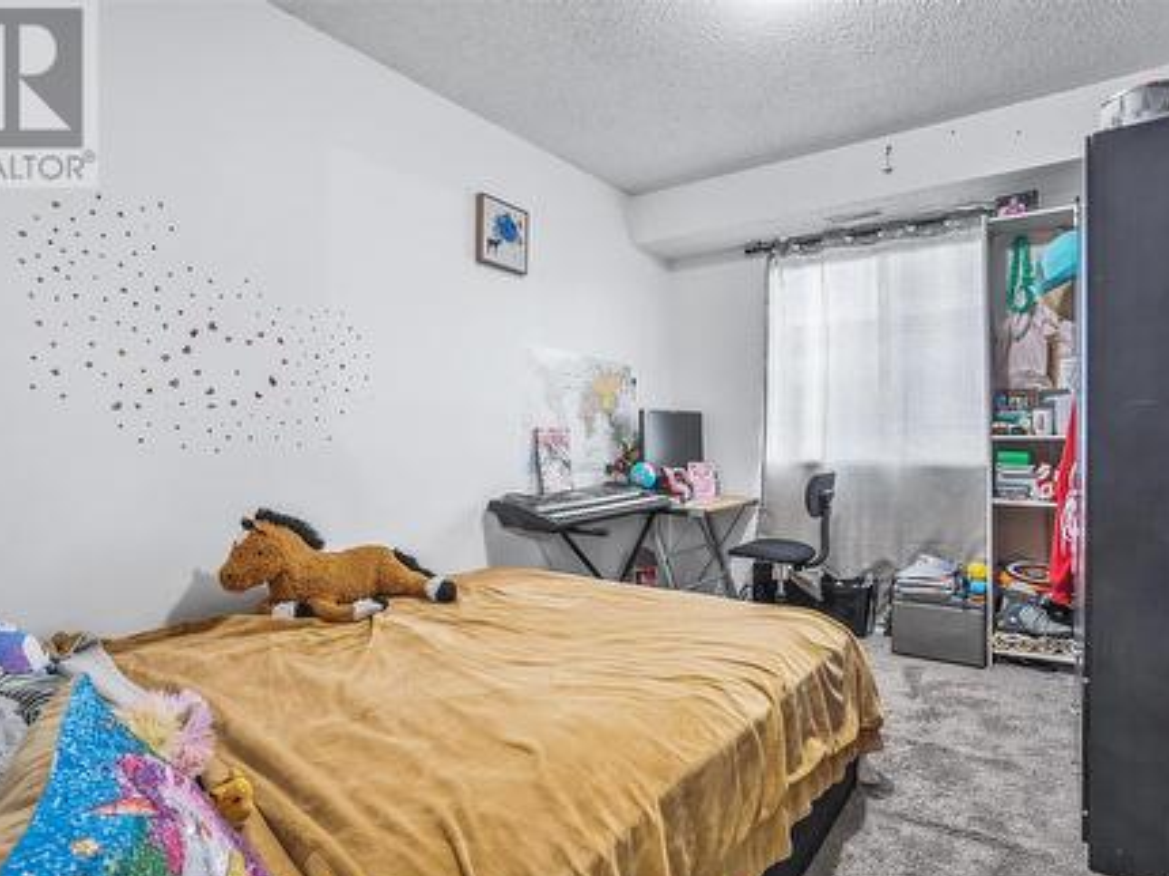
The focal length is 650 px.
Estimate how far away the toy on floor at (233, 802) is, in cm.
84.8
